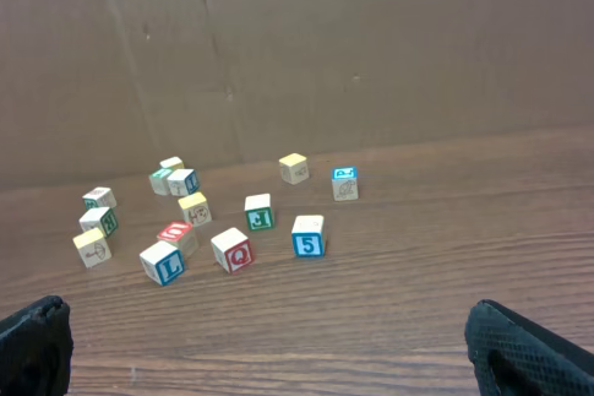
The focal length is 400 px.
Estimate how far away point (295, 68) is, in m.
0.577
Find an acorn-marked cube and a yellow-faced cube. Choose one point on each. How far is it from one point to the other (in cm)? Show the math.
Acorn-marked cube: at (230, 244), depth ≈ 39.9 cm
Yellow-faced cube: at (192, 204), depth ≈ 48.8 cm
Offset across the image ≈ 6.6 cm
Depth offset = 48.8 − 39.9 = 8.9 cm
Straight-line distance = √(offset across the image² + depth offset²) = √(6.6² + 8.9²) = 11.1 cm
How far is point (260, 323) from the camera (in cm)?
33.7
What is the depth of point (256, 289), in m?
0.376
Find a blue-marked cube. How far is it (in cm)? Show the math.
Position in the image: (310, 223)
Edges: (309, 216), (309, 256)
Size in the image = 256 − 216 = 40 px
True size ≈ 4.1 cm
Distance from the camera = focal length × true size ÷ size in the image = 400 × 4.1 ÷ 40 = 41.0 cm
